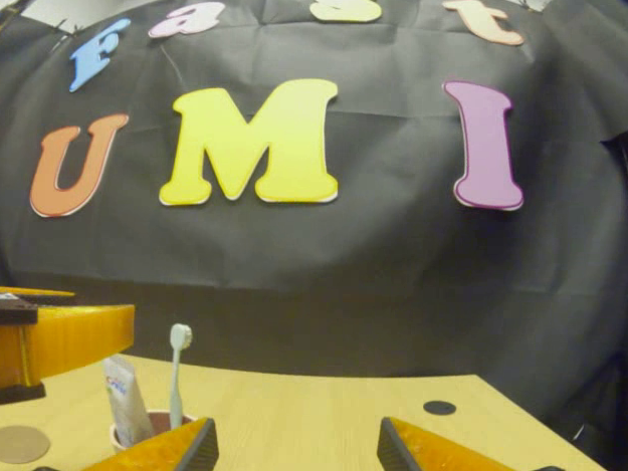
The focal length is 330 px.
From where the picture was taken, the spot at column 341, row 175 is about 56 centimeters away.
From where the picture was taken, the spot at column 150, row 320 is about 54 centimeters away.
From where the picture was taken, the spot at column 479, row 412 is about 36 centimeters away.
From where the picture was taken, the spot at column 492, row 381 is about 50 centimeters away.
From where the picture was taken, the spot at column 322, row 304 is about 53 centimeters away.
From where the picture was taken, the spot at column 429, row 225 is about 53 centimeters away.
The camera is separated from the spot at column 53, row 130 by 63 centimeters.
